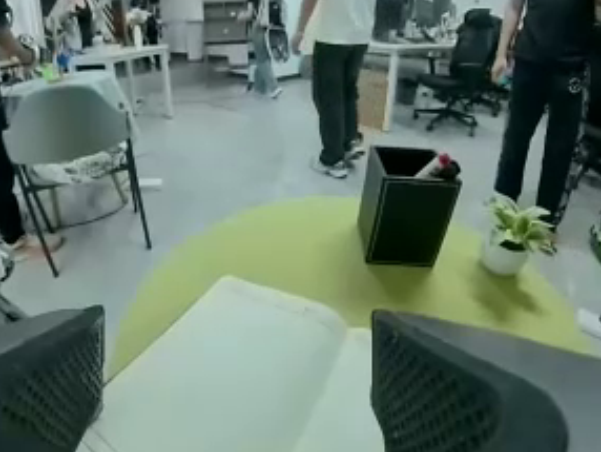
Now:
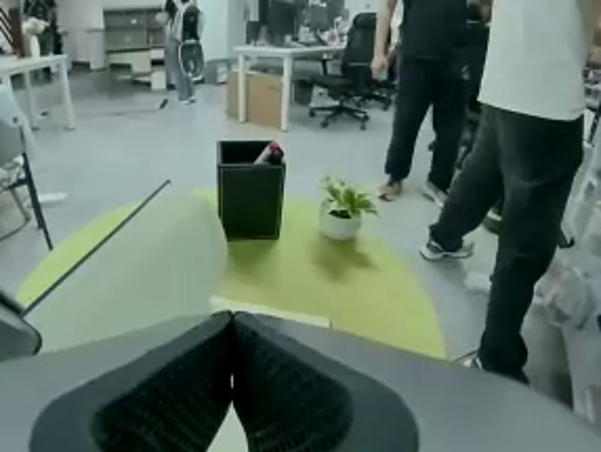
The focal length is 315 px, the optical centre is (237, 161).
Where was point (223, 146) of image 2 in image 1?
[380, 152]
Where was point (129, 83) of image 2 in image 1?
[226, 74]
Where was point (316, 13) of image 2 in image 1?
[422, 8]
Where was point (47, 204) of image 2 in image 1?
[145, 189]
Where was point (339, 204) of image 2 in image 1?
[513, 234]
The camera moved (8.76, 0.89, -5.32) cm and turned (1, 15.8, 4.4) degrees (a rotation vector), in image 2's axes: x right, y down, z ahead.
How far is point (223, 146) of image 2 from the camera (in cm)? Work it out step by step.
Match in image 1: (380, 152)
Lens distortion: too large to triangulate
Depth by eye ≈ 46.7 cm
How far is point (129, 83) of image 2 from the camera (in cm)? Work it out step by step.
Match in image 1: (226, 74)
Lens distortion: small
Without the rotation = (226, 74) rotated by (-1, -15.8, -4.4) degrees = (129, 80)
Parallax in y = 80 - 83 = -3 px, too small to triangulate
Depth by eye ≈ 514.2 cm
